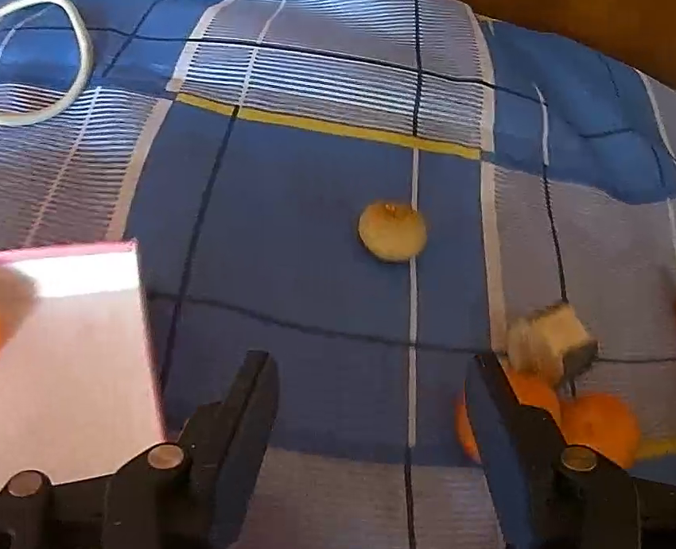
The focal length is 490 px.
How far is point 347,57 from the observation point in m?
0.267

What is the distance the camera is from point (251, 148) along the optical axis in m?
0.232

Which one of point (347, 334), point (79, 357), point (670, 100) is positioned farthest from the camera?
point (670, 100)

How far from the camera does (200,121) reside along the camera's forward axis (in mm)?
232

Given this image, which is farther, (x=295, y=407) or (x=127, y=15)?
(x=127, y=15)

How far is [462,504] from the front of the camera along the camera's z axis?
6.68 inches

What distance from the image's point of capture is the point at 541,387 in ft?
0.545

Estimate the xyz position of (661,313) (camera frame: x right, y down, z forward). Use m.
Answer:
(0.179, 0.025, 0.229)

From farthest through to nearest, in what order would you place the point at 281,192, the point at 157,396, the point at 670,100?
the point at 670,100 → the point at 281,192 → the point at 157,396

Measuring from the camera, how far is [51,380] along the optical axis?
0.522 feet

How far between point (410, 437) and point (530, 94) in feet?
0.702

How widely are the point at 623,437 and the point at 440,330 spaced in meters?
0.091

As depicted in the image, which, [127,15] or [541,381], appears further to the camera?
[127,15]

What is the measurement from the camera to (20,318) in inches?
6.54

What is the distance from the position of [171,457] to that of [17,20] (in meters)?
0.337

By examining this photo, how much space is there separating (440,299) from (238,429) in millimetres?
146

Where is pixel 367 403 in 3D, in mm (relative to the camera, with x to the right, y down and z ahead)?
(11, 50, 185)

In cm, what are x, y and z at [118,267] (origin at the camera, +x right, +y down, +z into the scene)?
(-8.0, -0.1, 16.5)

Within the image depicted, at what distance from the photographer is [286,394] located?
17.9cm

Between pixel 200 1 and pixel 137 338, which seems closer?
pixel 137 338

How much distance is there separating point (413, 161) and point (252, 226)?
0.092 metres

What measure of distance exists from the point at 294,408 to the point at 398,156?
139mm

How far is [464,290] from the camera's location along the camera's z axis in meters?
0.218
